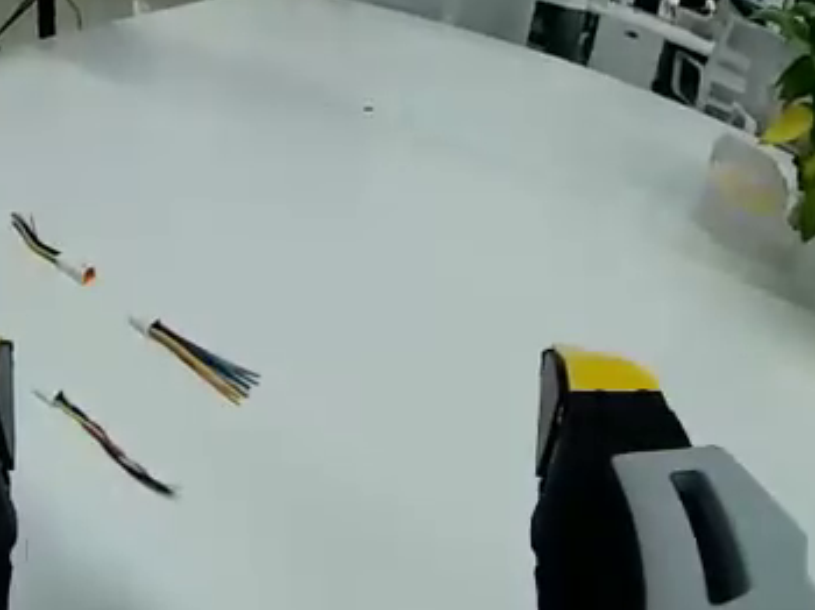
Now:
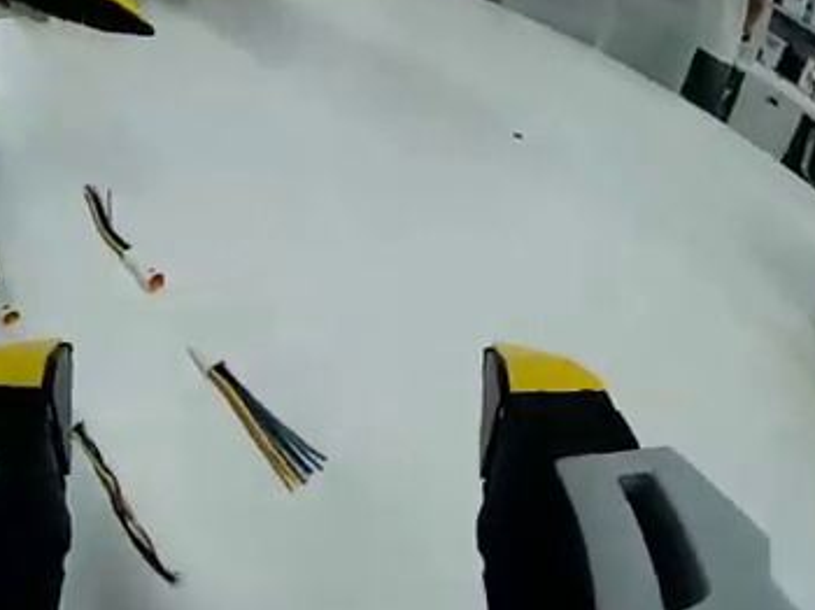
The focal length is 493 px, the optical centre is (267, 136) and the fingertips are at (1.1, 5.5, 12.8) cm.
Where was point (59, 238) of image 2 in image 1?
out of view
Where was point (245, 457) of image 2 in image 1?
[193, 386]
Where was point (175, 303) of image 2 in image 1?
[108, 287]
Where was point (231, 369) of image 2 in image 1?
[165, 324]
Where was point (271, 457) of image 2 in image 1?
[214, 383]
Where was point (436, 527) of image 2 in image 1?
[377, 421]
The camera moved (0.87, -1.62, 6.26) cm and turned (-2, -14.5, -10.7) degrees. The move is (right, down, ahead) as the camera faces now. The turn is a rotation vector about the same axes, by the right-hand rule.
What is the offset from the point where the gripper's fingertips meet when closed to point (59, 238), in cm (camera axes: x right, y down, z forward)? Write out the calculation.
Same point in image 1: out of view, so can't triangulate
Depth ≈ 26.4 cm
Right of the camera ≈ -12.1 cm
Down from the camera ≈ 5.9 cm
From the fingertips = (right, down, depth) − fingertips = (-12.1, 5.9, 26.4) − (1.1, 5.5, 12.8) = (-13.2, 0.4, 13.6) cm
Would the fingertips close on that exact spot? no
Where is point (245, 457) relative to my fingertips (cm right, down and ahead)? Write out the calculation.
Same point in image 1: (193, 386)
Lens distortion: too large to triangulate
Depth ≈ 17.1 cm
Right of the camera ≈ -0.9 cm
Down from the camera ≈ 13.1 cm
From the fingertips = (right, down, depth) − fingertips = (-0.9, 13.1, 17.1) − (1.1, 5.5, 12.8) = (-2.0, 7.6, 4.3) cm
Would the fingertips close on that exact spot? no
